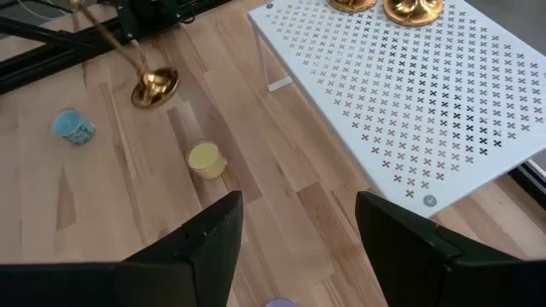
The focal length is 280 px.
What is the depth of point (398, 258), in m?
0.076
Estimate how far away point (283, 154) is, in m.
0.436
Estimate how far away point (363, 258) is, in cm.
35.7
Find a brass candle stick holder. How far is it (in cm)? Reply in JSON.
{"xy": [414, 13], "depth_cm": 31.9}
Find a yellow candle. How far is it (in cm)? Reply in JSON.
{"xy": [206, 159], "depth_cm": 39.9}
